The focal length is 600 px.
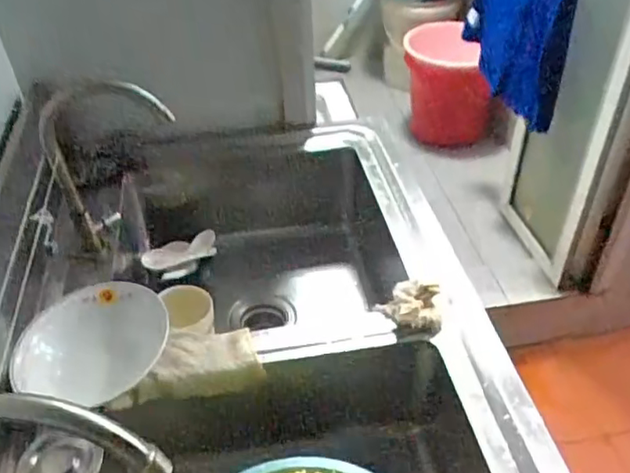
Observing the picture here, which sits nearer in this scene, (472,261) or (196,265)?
(196,265)

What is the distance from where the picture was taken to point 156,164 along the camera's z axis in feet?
3.284

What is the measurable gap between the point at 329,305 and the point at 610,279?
86.8cm

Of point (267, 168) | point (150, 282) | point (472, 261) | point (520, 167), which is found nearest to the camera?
point (150, 282)

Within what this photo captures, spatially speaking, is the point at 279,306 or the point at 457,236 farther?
the point at 457,236

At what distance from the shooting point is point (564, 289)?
1.438m

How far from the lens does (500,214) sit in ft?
5.207

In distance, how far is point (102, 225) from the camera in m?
0.814

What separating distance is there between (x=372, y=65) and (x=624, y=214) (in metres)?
0.867

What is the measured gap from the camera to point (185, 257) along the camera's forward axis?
3.222ft

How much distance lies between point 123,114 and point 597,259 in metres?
1.099

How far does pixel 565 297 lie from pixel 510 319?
14.3cm

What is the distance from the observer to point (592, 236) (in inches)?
52.75

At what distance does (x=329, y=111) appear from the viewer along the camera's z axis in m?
1.957

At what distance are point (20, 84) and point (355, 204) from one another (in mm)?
595

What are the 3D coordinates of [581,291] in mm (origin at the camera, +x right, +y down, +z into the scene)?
(645, 134, 1460)

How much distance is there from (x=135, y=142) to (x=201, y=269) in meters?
0.232

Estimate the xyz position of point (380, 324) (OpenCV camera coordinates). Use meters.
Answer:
(0.077, 0.103, 0.704)

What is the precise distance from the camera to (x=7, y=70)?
3.006ft

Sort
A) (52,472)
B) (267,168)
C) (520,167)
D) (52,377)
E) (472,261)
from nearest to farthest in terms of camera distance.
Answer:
(52,472) < (52,377) < (267,168) < (472,261) < (520,167)

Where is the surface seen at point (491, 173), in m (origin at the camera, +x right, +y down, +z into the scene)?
(0.484, -0.173, 1.650)

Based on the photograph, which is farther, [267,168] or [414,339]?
[267,168]

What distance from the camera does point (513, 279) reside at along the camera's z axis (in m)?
1.429
